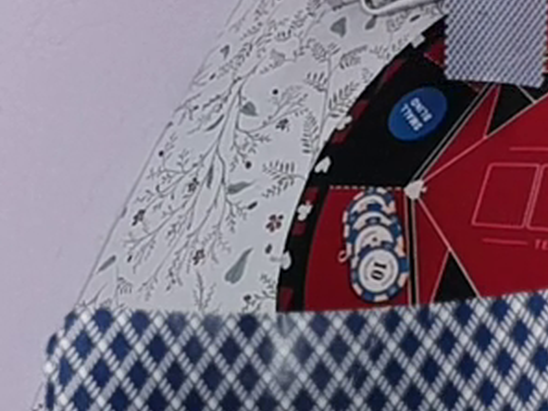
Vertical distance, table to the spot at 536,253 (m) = 0.00
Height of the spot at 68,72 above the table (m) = 0.13
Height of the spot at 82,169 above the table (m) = 0.06
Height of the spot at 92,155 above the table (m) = 0.06
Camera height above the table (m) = 0.31
